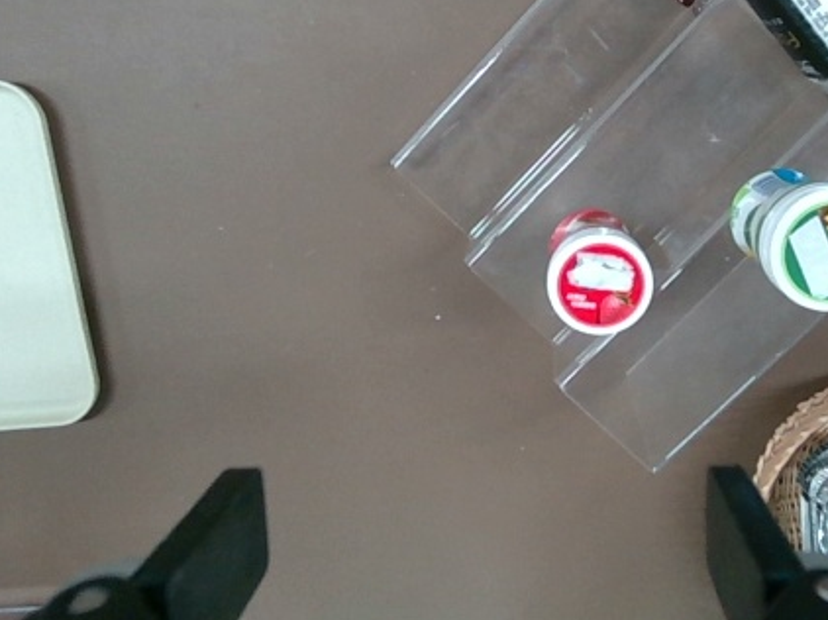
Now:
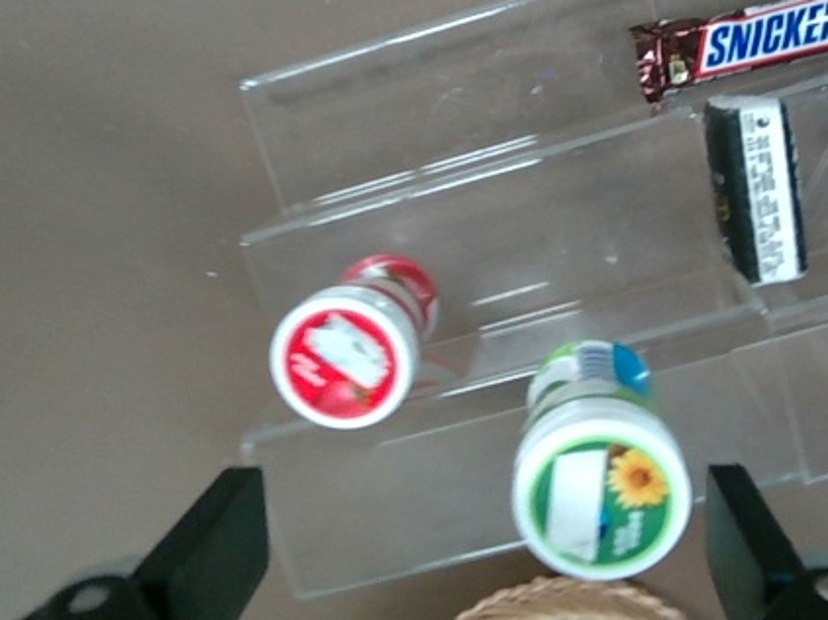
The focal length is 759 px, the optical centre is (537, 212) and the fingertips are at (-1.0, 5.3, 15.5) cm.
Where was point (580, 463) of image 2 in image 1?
[805, 233]
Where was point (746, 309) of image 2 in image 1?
out of view
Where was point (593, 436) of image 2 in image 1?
[803, 211]
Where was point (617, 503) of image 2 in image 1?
out of view
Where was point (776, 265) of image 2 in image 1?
out of view
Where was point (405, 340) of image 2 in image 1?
[633, 245]
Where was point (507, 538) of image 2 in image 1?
[773, 349]
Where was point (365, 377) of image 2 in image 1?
[622, 285]
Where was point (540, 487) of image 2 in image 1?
[789, 263]
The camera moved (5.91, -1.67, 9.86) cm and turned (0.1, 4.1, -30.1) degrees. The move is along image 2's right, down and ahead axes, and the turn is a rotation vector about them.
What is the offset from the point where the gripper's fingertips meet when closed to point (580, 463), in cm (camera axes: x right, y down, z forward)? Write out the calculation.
In image 1: (805, 233)
Lens distortion: small
With the camera's turn undone = (805, 233) rotated by (-0.1, -4.1, 30.1) degrees = (702, 349)
Disparity in x = 702 - 580 = 122 px
Pixels from centre = 702 - 537 = 165 px
Depth = (focal length * move right - pixels from centre * move ahead) / disparity = (759 * 5.91 - 165 * 9.86) / 122 = (4485.69 - 1626.9) / 122 = 2858.79 / 122 = 23.4 cm
Right of the camera = (x - centre x) * depth / focal length = (580 - 537) * 23.4 / 759 = 1.3 cm
Down from the camera = (y - centre y) * depth / focal length = (463 - 212) * 23.4 / 759 = 7.7 cm
From the fingertips = (right, down, depth) - fingertips = (1.3, 7.7, 23.4) - (-1.0, 5.3, 15.5) = (2.3, 2.4, 7.9) cm
Would closing now pinch that exact spot? no
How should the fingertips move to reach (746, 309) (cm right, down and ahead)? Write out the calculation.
In image 1: out of view, so can't triangulate
Depth ~ 31.6 cm
Right of the camera = (x - centre x) * depth / focal length = (746 - 537) * 31.6 / 759 = 8.7 cm
Down from the camera = (y - centre y) * depth / focal length = (309 - 212) * 31.6 / 759 = 4.0 cm
From the fingertips = (right, down, depth) - fingertips = (8.7, 4.0, 31.6) - (-1.0, 5.3, 15.5) = (9.7, -1.3, 16.1) cm
Would closing now pinch that exact spot? no
